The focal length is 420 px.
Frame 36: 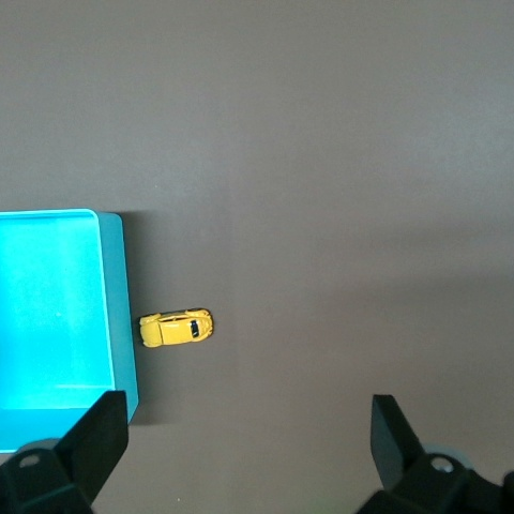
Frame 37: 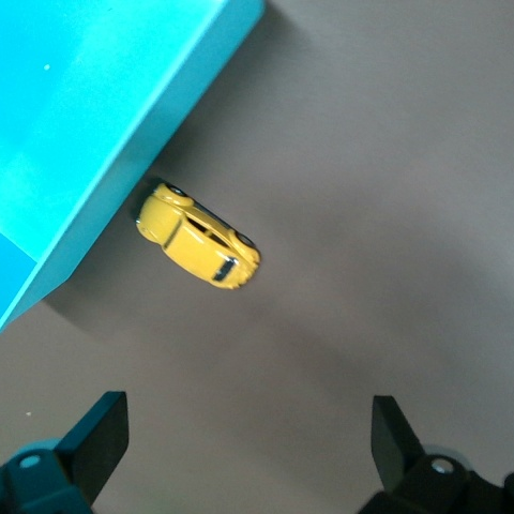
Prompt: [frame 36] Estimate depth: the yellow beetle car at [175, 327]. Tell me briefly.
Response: Roughly 60.0 cm.

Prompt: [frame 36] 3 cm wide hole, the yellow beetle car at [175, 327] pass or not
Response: no

